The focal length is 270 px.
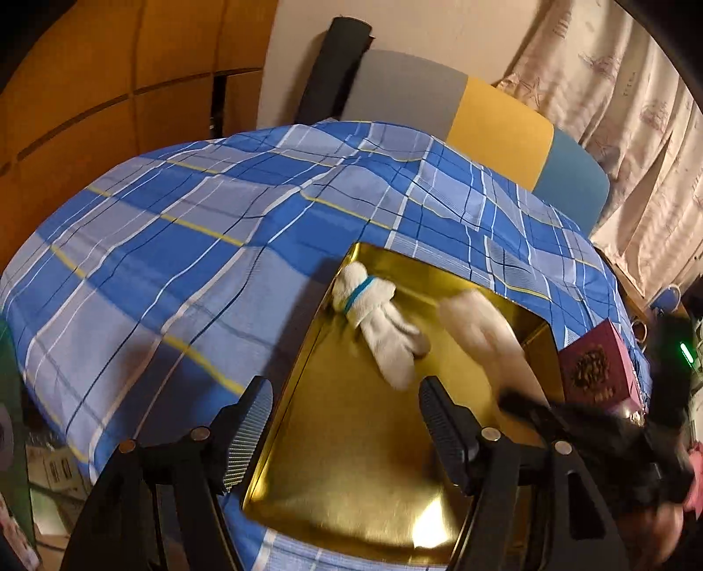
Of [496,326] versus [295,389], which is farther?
[295,389]

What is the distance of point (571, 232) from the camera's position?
61.5 cm

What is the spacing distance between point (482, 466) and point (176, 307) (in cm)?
28.1

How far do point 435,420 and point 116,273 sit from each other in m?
0.365

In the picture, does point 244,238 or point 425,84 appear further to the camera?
point 425,84

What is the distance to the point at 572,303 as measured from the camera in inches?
17.59

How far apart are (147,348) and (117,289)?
0.342ft

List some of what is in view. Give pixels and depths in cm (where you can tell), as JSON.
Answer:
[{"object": "curtain", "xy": [615, 97]}, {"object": "cream sock", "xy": [479, 334], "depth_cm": 19.6}, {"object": "blue band", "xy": [359, 291]}, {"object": "blue plaid sheet", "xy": [176, 229], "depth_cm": 31.5}, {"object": "gold tray", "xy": [352, 461], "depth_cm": 19.1}, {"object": "maroon box", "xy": [598, 365]}]

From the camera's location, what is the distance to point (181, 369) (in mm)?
201

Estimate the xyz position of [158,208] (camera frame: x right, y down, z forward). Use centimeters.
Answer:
(-29.8, -15.7, 33.5)

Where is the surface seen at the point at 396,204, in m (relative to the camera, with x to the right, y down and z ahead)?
(0.094, -0.186, 0.460)

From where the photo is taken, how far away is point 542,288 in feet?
1.397

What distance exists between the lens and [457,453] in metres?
0.069

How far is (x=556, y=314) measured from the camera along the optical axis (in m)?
0.359

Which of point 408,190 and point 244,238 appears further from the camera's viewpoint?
point 408,190

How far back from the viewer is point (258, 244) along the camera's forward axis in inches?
12.20

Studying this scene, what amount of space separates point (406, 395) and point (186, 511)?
0.219 metres

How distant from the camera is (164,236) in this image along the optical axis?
301 mm
